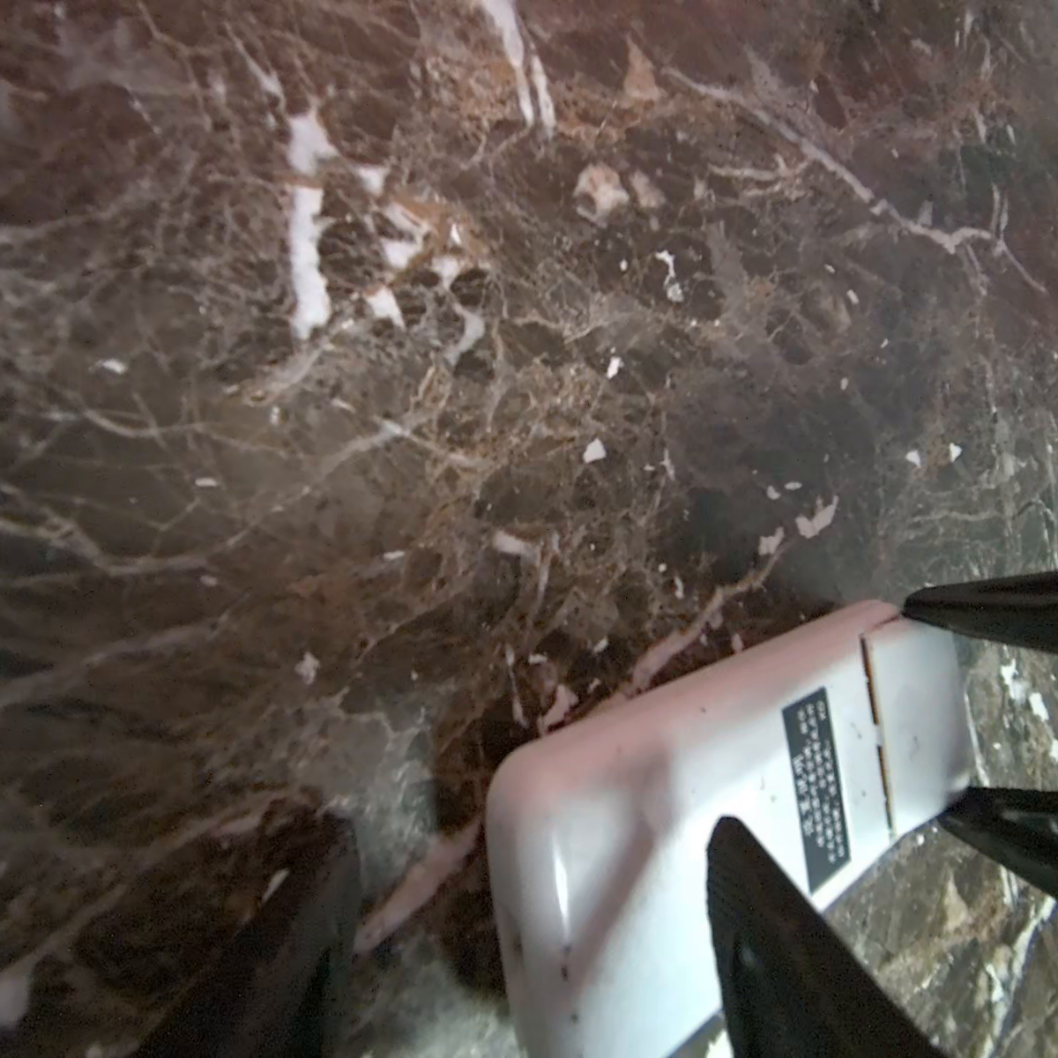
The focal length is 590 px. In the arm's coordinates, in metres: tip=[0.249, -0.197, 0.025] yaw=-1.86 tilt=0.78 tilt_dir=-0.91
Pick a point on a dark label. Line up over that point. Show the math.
Dark label: pixel (806, 714)
Where the gripper would land: (515, 850)
Gap right in the image ≈ 0.072 m
Gap up in the image ≈ 0.014 m
Image right, in the arm's axes = (cos(yaw), sin(yaw)) = (cos(-1.86), sin(-1.86)) = (-0.285, -0.958)
Image up, in the arm's axes = (-sin(yaw), cos(yaw)) = (0.958, -0.285)
Move = gap right * image right + gap up * image up = 0.072 * (-0.285, -0.958) + 0.014 * (0.958, -0.285) = (-0.007, -0.073) m
Target = tip + move = (0.249, -0.197) + (-0.007, -0.073) = (0.242, -0.270) m
Length of the move = sqrt((-0.007)^2 + (-0.073)^2) = 0.073 m
Lined up already (within 0.02 m)? 0.073 >= 0.02, so no
